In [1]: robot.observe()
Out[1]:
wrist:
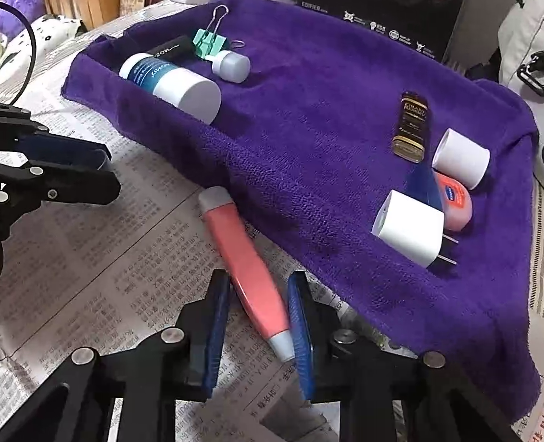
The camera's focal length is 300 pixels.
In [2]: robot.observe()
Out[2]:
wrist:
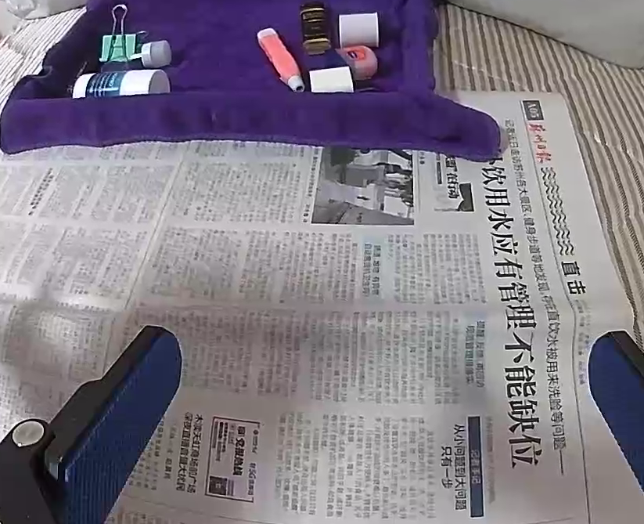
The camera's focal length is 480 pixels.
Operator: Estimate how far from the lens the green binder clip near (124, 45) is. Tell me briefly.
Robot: Looks like 38.9 centimetres.
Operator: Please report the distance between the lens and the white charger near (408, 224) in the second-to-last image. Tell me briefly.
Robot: Around 11.7 centimetres.
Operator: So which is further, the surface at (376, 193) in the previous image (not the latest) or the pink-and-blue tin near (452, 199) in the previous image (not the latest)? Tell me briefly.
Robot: I think the surface at (376, 193) in the previous image (not the latest).
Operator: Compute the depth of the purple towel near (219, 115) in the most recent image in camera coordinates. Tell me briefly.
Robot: That's 31.0 centimetres.
